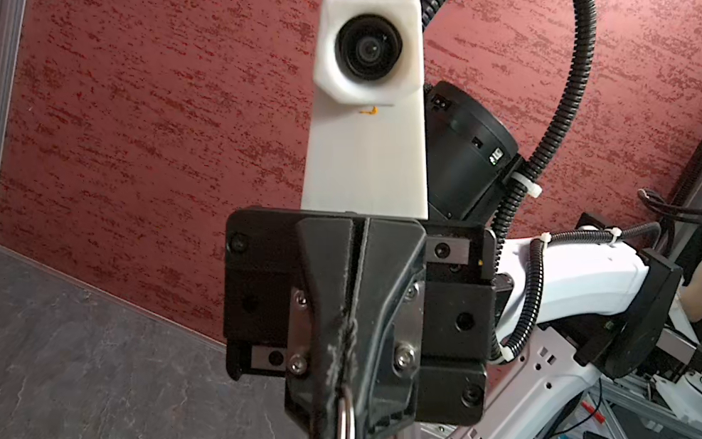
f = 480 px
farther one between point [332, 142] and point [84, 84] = point [84, 84]
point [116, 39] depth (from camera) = 71.5 cm
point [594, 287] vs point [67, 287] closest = point [594, 287]
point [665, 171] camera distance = 70.0 cm
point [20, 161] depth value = 79.2 cm
